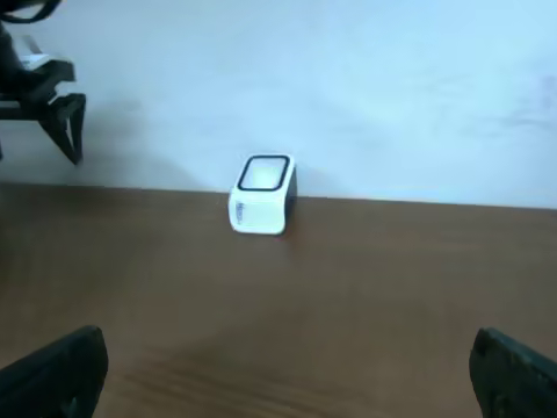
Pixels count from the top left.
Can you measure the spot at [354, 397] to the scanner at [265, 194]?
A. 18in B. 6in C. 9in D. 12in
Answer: D
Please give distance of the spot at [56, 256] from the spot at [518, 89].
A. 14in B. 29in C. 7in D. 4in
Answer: B
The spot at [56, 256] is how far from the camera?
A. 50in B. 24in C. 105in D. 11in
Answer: B
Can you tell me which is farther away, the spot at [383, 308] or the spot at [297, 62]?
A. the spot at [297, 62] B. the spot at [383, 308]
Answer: A
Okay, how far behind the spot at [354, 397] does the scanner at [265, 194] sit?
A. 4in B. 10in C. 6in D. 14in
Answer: B
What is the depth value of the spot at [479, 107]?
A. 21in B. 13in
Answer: A
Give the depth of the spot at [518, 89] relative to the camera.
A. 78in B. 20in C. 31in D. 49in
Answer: B
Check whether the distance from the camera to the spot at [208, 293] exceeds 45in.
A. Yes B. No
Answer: B
